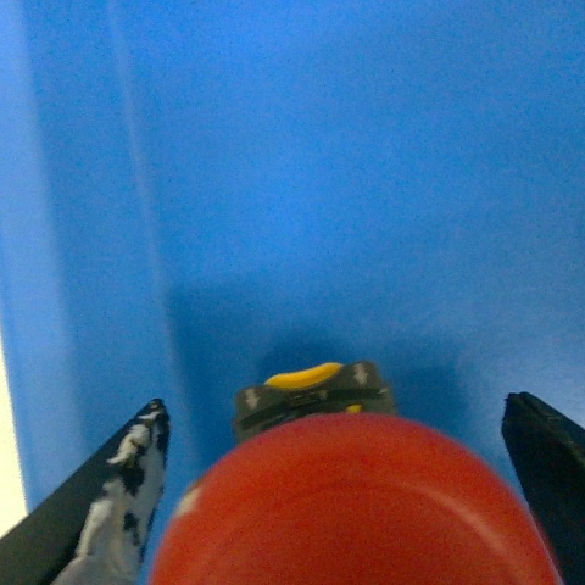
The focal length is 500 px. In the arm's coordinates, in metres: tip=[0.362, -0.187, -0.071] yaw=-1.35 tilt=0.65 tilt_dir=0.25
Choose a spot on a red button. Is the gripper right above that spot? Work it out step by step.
Red button: pixel (352, 505)
Going straight down, the gripper lands at: (338, 415)
Offset right in the image ≈ -0.001 m
Offset up in the image ≈ -0.006 m
Image right, in the arm's axes = (cos(yaw), sin(yaw)) = (cos(-1.35), sin(-1.35)) = (0.219, -0.976)
Image up, in the arm's axes = (-sin(yaw), cos(yaw)) = (0.976, 0.219)
Move = offset right × image right + offset up × image up = -0.001 × (0.219, -0.976) + (-0.006) × (0.976, 0.219) = (-0.006, 0.000) m
Target = tip + move = (0.362, -0.187) + (-0.006, 0.000) = (0.356, -0.187) m
Distance to move = √((-0.006)² + 0.000²) = 0.006 m
Lined up (within 0.02 m)? 0.006 < 0.02, so yes
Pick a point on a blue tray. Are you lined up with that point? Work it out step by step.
Blue tray: pixel (383, 183)
Going straight down, the gripper lands at: (338, 415)
Offset right in the image ≈ 0.013 m
Offset up in the image ≈ 0.052 m
Image right, in the arm's axes = (cos(yaw), sin(yaw)) = (cos(-1.35), sin(-1.35)) = (0.219, -0.976)
Image up, in the arm's axes = (-sin(yaw), cos(yaw)) = (0.976, 0.219)
Move = offset right × image right + offset up × image up = 0.013 × (0.219, -0.976) + 0.052 × (0.976, 0.219) = (0.054, -0.001) m
Target = tip + move = (0.362, -0.187) + (0.054, -0.001) = (0.416, -0.188) m
Distance to move = √(0.054² + (-0.001)²) = 0.054 m
Lined up (within 0.02 m)? 0.054 ≥ 0.02, so no
